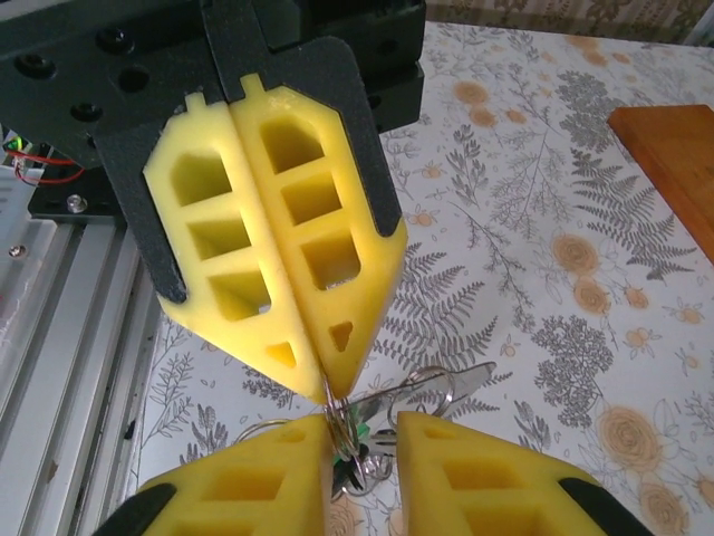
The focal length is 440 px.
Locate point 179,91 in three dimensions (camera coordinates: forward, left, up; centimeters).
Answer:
(8.6, 3.6, 3.5)

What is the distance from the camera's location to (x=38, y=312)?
0.28 m

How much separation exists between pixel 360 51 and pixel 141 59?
5.3 cm

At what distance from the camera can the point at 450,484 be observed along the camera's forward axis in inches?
2.70

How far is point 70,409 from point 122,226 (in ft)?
0.45

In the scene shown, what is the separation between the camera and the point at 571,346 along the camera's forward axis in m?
0.32

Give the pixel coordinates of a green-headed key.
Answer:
(356, 429)

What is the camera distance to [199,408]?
0.26 m

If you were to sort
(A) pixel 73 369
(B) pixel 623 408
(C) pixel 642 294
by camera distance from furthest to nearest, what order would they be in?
(C) pixel 642 294 > (B) pixel 623 408 > (A) pixel 73 369

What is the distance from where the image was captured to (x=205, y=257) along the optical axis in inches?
3.47

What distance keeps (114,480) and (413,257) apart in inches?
9.55

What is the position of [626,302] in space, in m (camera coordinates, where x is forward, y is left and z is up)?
(0.342, -0.211, -0.027)

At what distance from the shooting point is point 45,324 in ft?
0.92

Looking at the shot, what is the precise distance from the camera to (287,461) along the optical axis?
0.07m

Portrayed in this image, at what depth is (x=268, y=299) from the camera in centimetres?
10.0

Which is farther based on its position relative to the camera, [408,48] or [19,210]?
[19,210]

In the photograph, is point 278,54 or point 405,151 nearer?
point 278,54

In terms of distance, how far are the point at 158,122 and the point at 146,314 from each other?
0.25 meters
